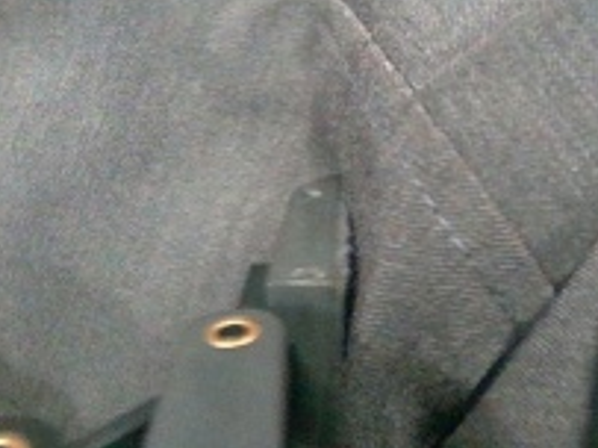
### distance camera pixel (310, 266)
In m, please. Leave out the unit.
0.075

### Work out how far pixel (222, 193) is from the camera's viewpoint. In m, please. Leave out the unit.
0.120

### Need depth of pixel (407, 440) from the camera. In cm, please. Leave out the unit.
7.7

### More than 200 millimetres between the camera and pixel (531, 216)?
no

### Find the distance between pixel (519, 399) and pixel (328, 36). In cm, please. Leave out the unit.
5.8

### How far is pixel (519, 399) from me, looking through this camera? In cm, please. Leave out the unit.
7.0

